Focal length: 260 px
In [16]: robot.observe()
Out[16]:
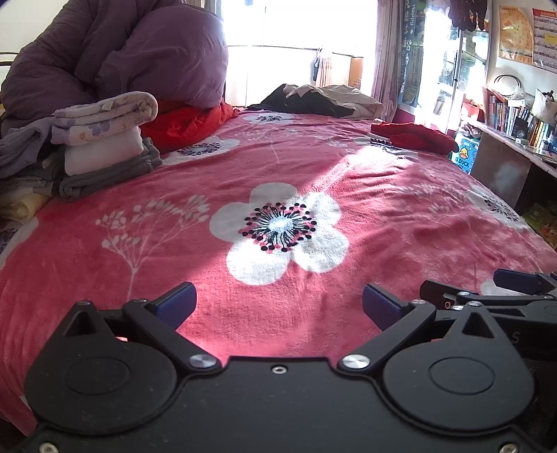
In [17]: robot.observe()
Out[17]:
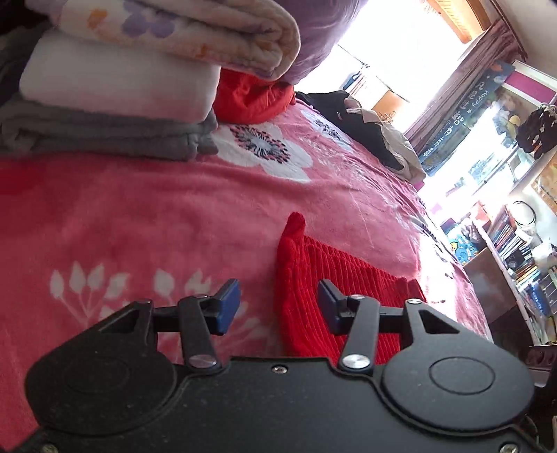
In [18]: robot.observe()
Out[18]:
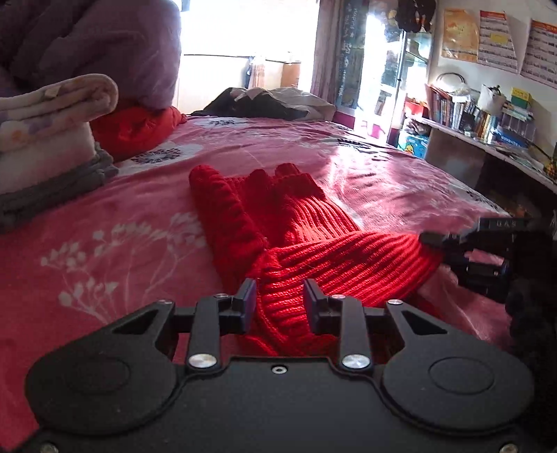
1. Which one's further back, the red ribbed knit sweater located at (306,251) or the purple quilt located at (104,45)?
The purple quilt, it's more distant.
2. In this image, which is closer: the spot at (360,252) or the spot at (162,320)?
The spot at (162,320), by the look of it.
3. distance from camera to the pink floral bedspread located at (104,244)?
9.6 in from the camera.
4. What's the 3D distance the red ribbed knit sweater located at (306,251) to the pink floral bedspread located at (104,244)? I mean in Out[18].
I'd say 8.7 in.
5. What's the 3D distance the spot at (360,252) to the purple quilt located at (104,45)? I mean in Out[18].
Roughly 24.1 in.
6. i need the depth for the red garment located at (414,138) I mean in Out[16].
Looks like 32.4 in.
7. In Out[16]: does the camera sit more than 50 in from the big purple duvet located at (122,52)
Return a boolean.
False
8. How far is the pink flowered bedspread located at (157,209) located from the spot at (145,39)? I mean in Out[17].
It comes to 5.5 in.
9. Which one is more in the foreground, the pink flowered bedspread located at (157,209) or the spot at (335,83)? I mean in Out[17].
The closer one is the pink flowered bedspread located at (157,209).
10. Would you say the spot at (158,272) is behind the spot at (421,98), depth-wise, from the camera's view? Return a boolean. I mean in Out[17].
False
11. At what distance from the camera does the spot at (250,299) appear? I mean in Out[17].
It's 8.1 in away.
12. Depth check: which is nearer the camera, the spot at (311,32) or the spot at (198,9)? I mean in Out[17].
Closer: the spot at (198,9)
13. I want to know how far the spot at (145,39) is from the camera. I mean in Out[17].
The camera is 5.3 in from the spot at (145,39).
